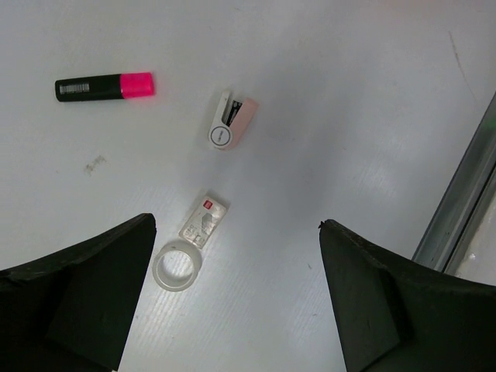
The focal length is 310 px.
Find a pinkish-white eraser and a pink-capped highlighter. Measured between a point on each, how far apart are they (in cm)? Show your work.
Pinkish-white eraser: pixel (203, 222), depth ≈ 33.8 cm
Pink-capped highlighter: pixel (105, 86), depth ≈ 32.8 cm
Offset in the image plane ≈ 18.2 cm
Depth offset = 33.8 - 32.8 = 1.0 cm
Straight-line distance = sqrt(offset in the image plane^2 + depth offset^2) = sqrt(18.2^2 + 1.0^2) = 18.2 cm
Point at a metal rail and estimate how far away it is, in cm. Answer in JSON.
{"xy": [457, 209], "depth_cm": 37.4}
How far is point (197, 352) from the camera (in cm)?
35.3
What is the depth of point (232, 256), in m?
0.35
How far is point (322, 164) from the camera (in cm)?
36.0
